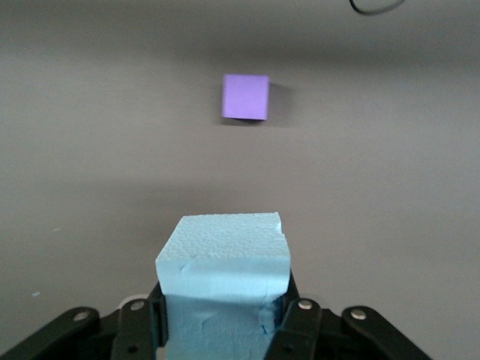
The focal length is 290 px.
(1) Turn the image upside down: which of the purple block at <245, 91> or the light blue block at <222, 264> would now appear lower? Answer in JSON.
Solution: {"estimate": "the purple block"}
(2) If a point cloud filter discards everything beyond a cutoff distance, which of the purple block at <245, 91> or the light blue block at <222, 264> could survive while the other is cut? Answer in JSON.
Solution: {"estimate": "the light blue block"}
